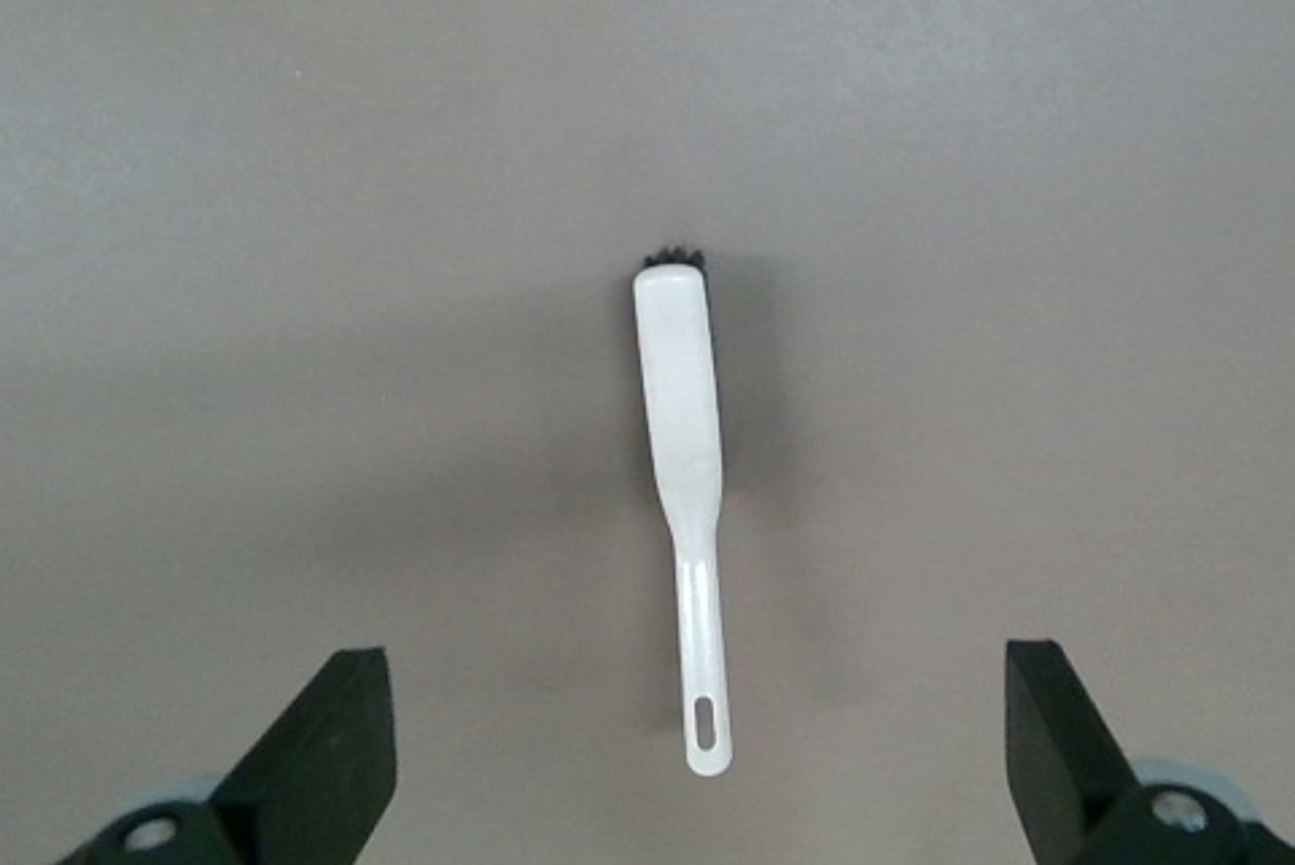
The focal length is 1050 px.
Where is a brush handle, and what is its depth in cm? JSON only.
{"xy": [698, 575], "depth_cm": 57.7}
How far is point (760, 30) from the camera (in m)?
0.59
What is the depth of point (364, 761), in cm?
13.8
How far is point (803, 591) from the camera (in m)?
0.64
